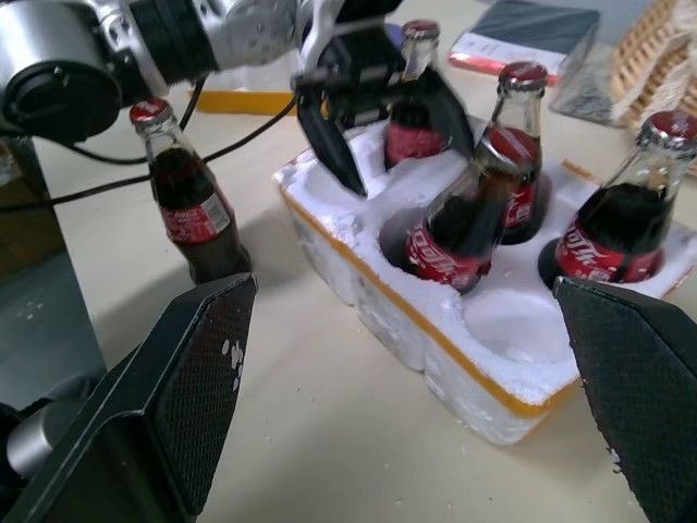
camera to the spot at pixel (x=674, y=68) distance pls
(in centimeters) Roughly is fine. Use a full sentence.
The camera is separated from the spot at pixel (x=674, y=68) by 37 cm.
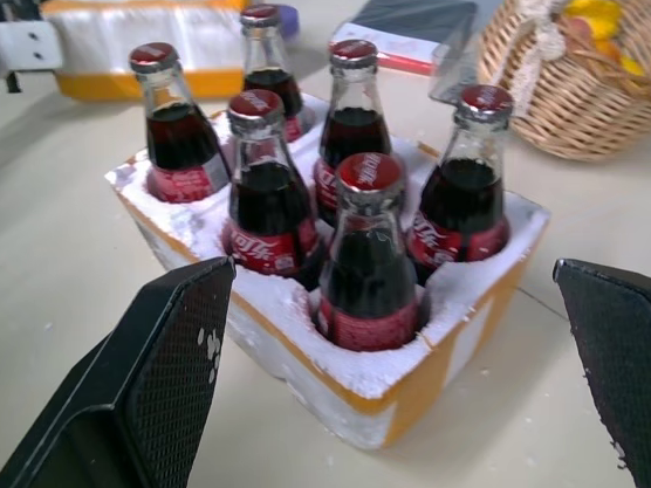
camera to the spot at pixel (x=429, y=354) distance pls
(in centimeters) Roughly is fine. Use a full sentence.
The camera is separated from the spot at pixel (x=429, y=354) by 22 cm.
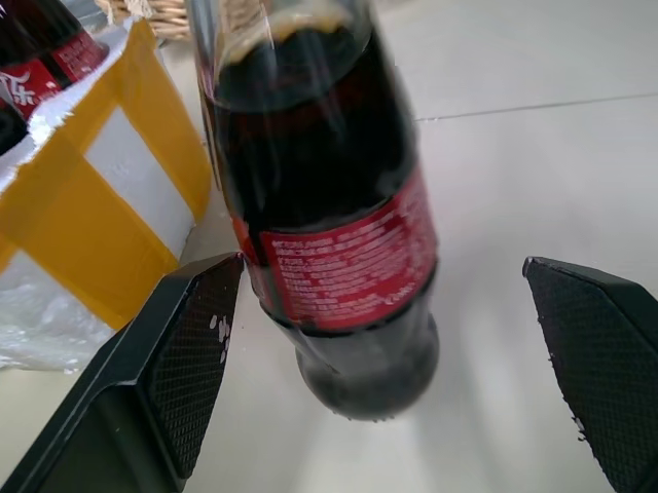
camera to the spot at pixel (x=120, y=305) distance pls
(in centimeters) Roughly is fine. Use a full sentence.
The camera is separated from the spot at pixel (x=120, y=305) by 19 cm.
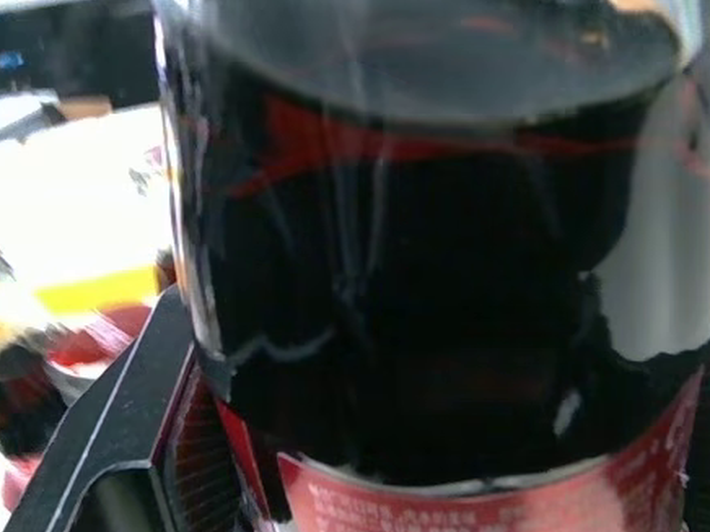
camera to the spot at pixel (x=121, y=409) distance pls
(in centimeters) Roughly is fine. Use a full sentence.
The camera is separated from the spot at pixel (x=121, y=409) by 6 cm.
